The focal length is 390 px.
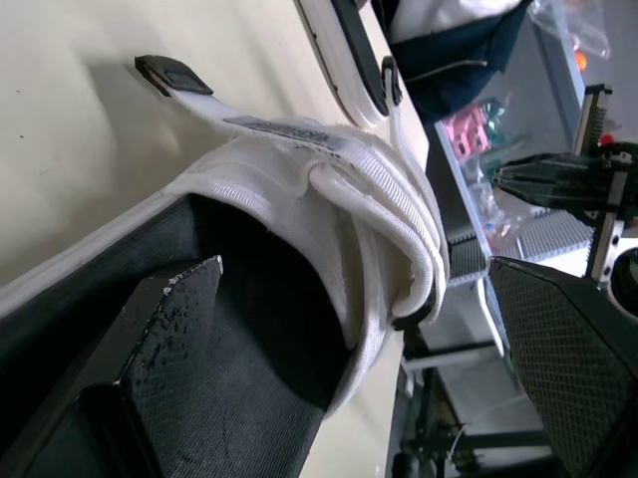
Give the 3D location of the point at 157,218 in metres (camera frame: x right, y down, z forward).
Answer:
(-0.042, -0.005, 0.100)

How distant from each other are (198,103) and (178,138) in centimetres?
2.2

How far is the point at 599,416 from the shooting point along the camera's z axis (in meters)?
0.061

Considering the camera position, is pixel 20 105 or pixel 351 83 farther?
pixel 351 83

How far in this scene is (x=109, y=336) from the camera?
6.3cm

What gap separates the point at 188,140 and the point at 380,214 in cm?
8.9

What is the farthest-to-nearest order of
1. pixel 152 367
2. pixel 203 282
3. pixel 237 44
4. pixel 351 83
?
pixel 351 83, pixel 237 44, pixel 203 282, pixel 152 367

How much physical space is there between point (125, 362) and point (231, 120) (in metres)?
0.085

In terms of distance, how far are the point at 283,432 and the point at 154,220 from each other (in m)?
0.071

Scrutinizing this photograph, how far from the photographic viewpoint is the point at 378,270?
0.386ft

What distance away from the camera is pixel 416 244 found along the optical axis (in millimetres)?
111

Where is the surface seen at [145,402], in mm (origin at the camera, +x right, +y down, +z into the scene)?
(-28, 26, 63)

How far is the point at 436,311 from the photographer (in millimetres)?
128

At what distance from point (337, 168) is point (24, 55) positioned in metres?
0.092

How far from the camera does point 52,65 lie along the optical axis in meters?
0.114

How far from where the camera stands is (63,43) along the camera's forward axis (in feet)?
0.391

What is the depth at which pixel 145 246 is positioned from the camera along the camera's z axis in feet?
0.307

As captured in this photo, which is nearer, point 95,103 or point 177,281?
point 177,281

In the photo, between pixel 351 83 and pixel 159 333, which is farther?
pixel 351 83

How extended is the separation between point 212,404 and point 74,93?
10.1 centimetres

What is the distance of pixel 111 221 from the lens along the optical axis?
0.108m

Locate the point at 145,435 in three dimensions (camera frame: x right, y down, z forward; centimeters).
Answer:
(-2.8, 3.1, 6.2)

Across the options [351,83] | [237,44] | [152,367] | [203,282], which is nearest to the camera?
[152,367]
